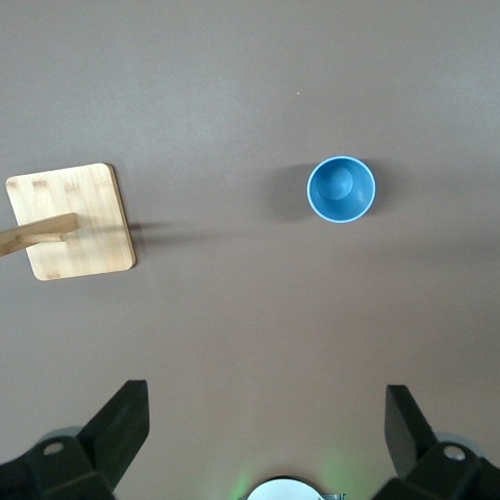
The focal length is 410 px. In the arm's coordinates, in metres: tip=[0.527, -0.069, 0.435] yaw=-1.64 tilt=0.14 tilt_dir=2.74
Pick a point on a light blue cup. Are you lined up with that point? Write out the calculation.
Light blue cup: pixel (342, 182)
Where the gripper would land: (299, 230)
Error right in the picture ≈ 0.062 m
Error up in the picture ≈ 0.069 m
Picture right, in the arm's axes = (cos(yaw), sin(yaw)) = (cos(-1.64), sin(-1.64)) = (-0.069, -0.998)
Picture up, in the arm's axes = (-sin(yaw), cos(yaw)) = (0.998, -0.069)
Move = error right * picture right + error up * picture up = 0.062 * (-0.069, -0.998) + 0.069 * (0.998, -0.069) = (0.065, -0.067) m
Target = tip + move = (0.527, -0.069) + (0.065, -0.067) = (0.592, -0.136) m
Distance to move = sqrt(0.065^2 + (-0.067)^2) = 0.093 m
Lined up (within 0.02 m)? 0.093 >= 0.02, so no
